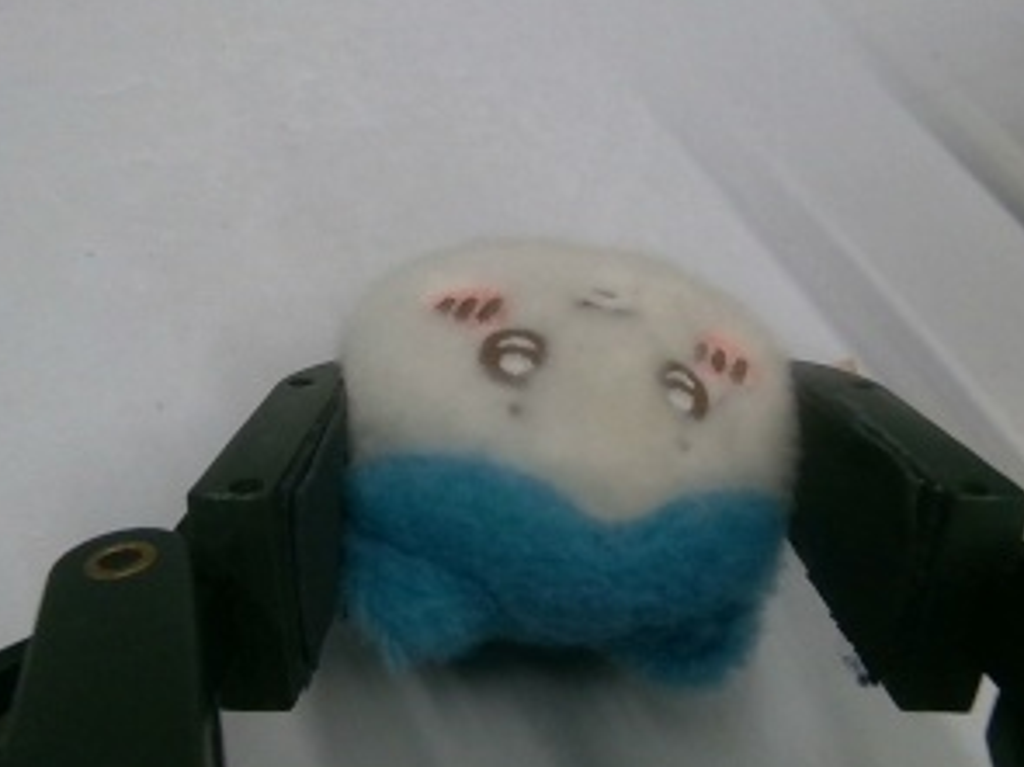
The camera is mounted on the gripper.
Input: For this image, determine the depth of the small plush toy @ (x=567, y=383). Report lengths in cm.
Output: Approx. 7.9 centimetres
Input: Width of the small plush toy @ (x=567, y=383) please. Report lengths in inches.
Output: Approx. 1.9 inches
